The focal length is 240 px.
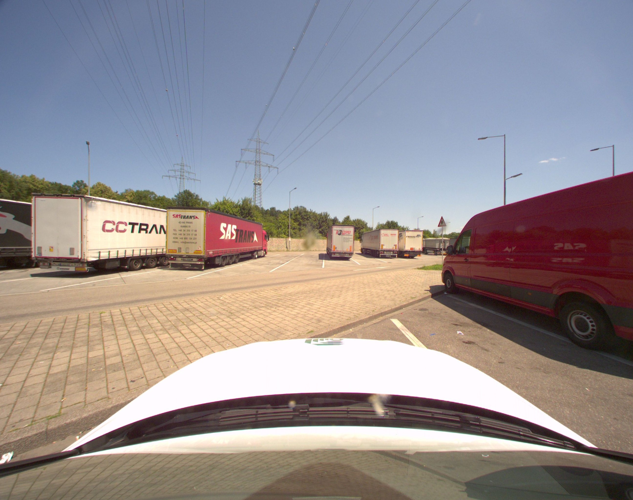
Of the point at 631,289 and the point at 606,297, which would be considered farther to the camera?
the point at 606,297

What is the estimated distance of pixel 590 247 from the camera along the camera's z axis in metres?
3.51

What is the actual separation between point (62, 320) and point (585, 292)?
8.94 meters

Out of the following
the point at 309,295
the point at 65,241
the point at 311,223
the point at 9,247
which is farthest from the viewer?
the point at 311,223

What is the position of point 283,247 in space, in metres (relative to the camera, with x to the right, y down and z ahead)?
(-7.56, -0.19, 48.08)

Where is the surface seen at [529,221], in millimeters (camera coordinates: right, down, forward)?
(4151, -529, 4713)

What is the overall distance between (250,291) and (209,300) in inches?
52.7

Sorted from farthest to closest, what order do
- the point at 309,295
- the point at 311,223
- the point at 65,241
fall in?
the point at 311,223 → the point at 65,241 → the point at 309,295

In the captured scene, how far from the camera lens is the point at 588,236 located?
11.7 ft

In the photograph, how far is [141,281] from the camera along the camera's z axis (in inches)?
448

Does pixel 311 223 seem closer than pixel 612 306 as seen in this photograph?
No

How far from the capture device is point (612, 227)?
10.7 feet

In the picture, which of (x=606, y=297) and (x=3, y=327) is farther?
(x=3, y=327)

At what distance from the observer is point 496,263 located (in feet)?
18.3

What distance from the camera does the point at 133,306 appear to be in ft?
18.2

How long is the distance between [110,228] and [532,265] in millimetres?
17471

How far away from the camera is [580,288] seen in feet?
11.8

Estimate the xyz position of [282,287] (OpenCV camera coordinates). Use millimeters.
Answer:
(-1341, 1329, 8184)

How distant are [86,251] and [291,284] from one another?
35.5 feet

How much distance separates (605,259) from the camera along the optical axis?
3.28m

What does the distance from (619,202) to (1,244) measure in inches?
939

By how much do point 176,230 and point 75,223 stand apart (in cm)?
451

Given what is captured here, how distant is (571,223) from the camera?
12.6 ft
